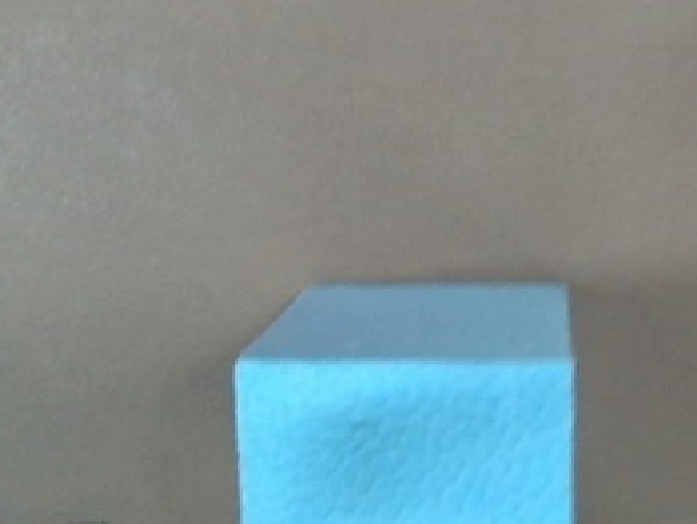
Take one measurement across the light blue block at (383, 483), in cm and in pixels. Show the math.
Real size ≈ 5.7 cm
Endpoints: (241, 483), (572, 483)
Size in pixels = 572 - 241 = 331 px
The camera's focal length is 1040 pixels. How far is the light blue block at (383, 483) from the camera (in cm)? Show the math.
Distance = focal length * real size / size in pixels = 1040 * 5.7 / 331 = 17.9 cm
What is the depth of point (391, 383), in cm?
17.4
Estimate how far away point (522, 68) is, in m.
0.23
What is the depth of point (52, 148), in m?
0.24
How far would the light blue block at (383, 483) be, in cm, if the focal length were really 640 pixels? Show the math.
Distance = focal length * real size / size in pixels = 640 * 5.7 / 331 = 11.0 cm
